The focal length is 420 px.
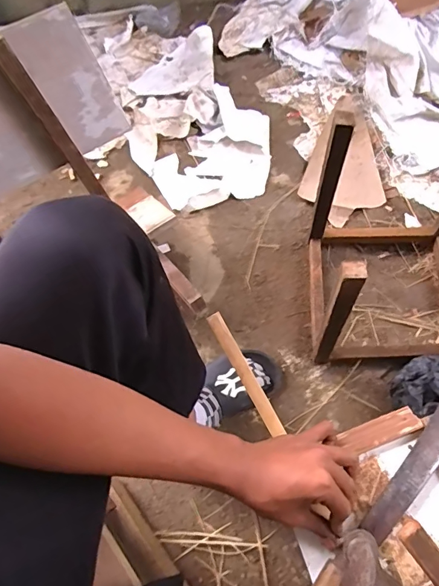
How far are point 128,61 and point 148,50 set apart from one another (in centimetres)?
6.0

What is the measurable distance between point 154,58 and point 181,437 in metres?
1.13

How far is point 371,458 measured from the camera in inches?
17.67

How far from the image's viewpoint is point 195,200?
97.3 centimetres

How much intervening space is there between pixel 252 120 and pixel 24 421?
0.95 metres

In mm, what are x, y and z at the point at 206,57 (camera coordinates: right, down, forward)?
(-23, -608, 1148)

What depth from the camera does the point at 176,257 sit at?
960mm

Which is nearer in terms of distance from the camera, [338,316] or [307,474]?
[307,474]

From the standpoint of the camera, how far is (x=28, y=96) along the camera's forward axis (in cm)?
63.2

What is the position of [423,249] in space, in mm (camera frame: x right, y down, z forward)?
(460, -96, 894)

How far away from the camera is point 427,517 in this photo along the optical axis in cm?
41.3

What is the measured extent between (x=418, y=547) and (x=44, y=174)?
0.70 metres

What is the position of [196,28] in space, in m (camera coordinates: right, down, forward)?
(-0.051, -0.708, 1.195)

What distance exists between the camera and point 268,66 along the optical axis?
3.799 feet

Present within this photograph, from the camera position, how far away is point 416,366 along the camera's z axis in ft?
2.41

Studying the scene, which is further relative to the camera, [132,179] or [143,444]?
[132,179]

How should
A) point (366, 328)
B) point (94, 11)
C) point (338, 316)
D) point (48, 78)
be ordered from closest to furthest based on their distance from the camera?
point (338, 316) → point (48, 78) → point (366, 328) → point (94, 11)

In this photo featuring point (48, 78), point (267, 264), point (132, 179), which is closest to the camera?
point (48, 78)

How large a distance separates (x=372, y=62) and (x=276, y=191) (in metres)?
0.44

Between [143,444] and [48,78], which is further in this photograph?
[48,78]

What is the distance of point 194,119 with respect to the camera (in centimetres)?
106.5

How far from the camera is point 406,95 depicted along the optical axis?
100.4 cm

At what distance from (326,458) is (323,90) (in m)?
0.98
